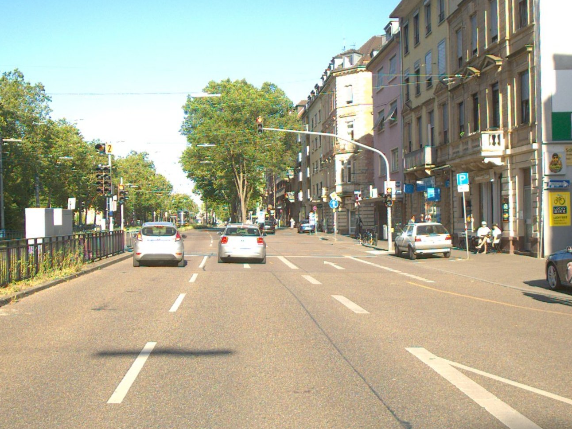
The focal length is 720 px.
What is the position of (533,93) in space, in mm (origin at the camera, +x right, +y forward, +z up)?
(9507, 28009, 4431)

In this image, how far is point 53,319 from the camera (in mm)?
10894

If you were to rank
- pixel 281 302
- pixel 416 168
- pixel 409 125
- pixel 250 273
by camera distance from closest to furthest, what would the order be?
1. pixel 281 302
2. pixel 250 273
3. pixel 416 168
4. pixel 409 125

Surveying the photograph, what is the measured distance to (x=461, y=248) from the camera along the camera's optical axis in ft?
113

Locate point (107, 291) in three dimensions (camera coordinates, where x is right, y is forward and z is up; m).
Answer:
(-3.82, 15.09, -1.57)

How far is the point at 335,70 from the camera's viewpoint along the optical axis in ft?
237

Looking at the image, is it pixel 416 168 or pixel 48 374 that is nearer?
pixel 48 374

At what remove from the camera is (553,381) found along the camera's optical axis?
7188mm

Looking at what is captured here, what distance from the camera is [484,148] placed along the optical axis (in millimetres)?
30263

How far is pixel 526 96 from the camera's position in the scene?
29.1m

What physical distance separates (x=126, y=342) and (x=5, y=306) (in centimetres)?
458

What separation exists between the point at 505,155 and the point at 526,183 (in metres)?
1.43

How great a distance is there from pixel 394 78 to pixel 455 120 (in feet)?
43.6

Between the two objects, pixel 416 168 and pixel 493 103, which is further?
pixel 416 168

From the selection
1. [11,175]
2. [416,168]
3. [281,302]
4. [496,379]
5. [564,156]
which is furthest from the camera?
[11,175]

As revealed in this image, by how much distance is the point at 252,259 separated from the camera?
28.5 metres

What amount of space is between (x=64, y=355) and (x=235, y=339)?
88.0 inches

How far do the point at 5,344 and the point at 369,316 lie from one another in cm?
577

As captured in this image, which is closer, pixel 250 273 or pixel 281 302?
pixel 281 302

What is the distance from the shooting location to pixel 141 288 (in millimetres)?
15794

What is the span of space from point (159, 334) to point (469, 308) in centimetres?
631

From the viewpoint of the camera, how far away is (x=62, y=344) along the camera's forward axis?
8.77 metres

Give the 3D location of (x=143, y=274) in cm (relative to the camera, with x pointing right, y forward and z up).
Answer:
(-406, 2019, -162)
